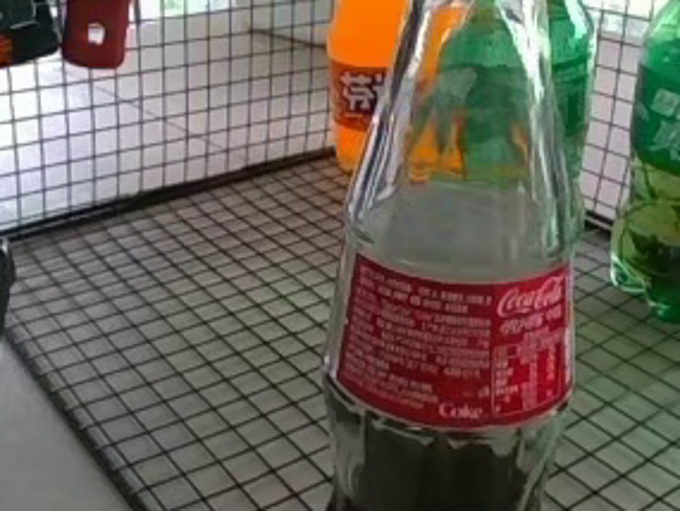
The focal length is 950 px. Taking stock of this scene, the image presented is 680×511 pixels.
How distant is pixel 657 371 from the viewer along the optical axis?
1.157 feet

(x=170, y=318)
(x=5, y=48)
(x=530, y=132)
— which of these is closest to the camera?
(x=530, y=132)

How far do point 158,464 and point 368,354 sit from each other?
121 millimetres

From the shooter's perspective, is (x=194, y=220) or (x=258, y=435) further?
(x=194, y=220)

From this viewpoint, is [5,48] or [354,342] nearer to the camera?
[354,342]

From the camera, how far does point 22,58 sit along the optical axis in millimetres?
279

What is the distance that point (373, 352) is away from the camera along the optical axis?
0.203 meters

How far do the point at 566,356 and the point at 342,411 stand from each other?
5.0 centimetres

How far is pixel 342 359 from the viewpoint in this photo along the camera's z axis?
0.693 ft

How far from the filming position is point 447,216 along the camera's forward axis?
192 millimetres

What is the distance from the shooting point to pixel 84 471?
29.8 cm

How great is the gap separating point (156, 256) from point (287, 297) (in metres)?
0.069

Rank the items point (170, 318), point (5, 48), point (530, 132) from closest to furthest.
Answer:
1. point (530, 132)
2. point (5, 48)
3. point (170, 318)

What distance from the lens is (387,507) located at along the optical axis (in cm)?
21.9

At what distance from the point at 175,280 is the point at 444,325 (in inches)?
8.77

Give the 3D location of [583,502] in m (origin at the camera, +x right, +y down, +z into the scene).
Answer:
(0.070, 0.072, 0.291)

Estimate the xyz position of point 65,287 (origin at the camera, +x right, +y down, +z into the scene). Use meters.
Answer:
(-0.115, 0.013, 0.390)

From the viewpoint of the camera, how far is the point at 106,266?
0.408 m

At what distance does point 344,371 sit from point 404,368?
1.6cm

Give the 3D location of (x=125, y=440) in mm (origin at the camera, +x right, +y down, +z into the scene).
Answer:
(-70, 60, 307)

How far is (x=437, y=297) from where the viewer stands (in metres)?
0.194

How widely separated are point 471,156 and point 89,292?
0.787 ft

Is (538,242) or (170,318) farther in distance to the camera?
(170,318)
